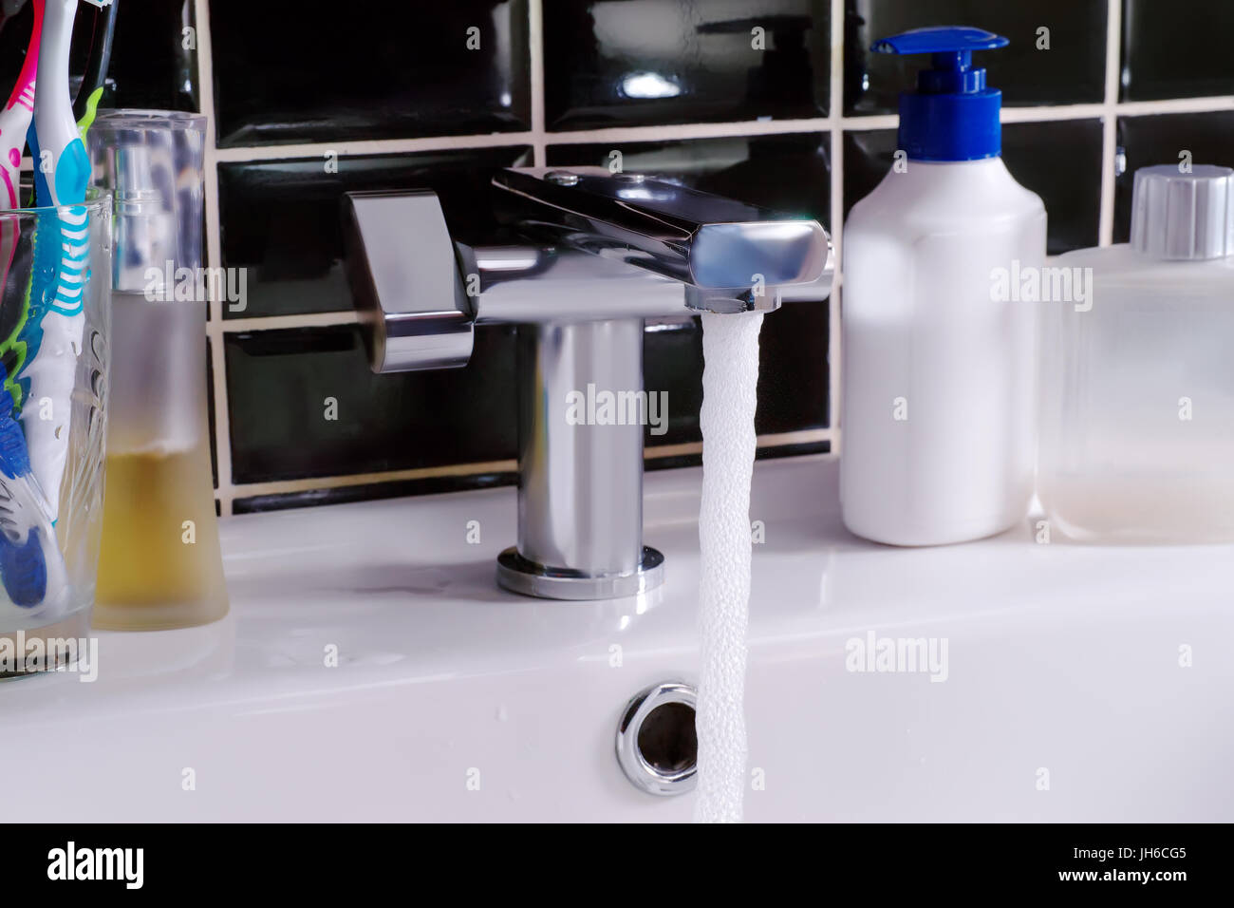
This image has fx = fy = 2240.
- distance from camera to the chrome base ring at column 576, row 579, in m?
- 0.748 m
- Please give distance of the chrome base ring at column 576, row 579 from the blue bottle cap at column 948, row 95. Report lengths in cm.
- 20.6 cm
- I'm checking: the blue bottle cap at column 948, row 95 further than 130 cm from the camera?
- no
